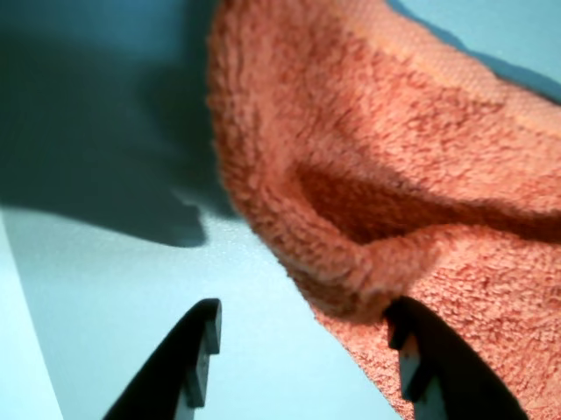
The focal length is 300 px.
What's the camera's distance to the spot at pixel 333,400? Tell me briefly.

Around 14.0 centimetres.

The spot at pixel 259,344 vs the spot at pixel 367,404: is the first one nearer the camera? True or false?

true

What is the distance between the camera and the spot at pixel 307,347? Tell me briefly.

About 11.8 centimetres.

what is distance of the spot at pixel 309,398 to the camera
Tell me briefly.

The spot at pixel 309,398 sits about 13.7 centimetres away.

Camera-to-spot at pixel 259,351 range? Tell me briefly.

It's 11.6 centimetres away.

